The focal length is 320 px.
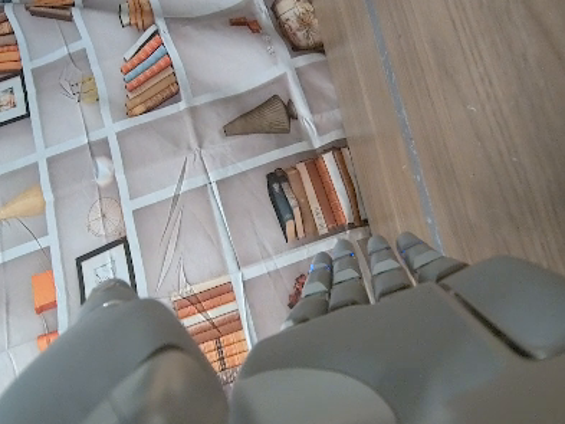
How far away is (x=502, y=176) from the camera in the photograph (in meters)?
0.171

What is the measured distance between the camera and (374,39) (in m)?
0.332

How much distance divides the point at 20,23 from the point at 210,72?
44.3cm

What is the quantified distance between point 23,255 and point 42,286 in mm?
71

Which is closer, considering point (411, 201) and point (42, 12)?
point (411, 201)

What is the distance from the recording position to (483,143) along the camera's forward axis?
0.598 feet

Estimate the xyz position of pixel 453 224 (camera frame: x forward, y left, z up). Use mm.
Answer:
(239, -132, -9)

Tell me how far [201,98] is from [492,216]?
56.4 centimetres

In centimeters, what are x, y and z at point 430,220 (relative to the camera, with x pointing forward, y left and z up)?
(28.1, -13.4, -0.7)

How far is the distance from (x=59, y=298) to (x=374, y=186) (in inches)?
21.73

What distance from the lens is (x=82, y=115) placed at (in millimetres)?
658

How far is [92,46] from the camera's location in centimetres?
69.1

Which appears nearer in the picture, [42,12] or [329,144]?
[329,144]

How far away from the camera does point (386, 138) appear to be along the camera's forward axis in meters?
0.361

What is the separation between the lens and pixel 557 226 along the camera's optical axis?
13.9 cm

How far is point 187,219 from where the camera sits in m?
0.570

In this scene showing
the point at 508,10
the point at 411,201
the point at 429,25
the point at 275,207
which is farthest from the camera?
the point at 275,207
